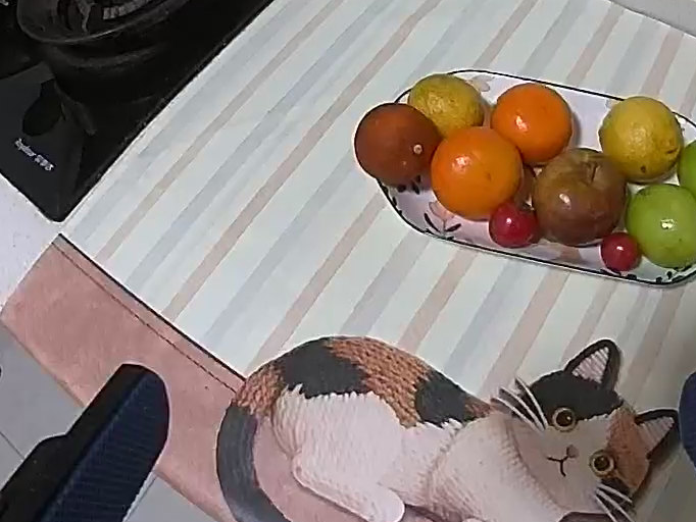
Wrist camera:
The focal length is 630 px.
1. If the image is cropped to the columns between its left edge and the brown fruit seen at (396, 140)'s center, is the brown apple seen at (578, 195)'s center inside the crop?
no
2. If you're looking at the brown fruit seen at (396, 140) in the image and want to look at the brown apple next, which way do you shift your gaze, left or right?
right
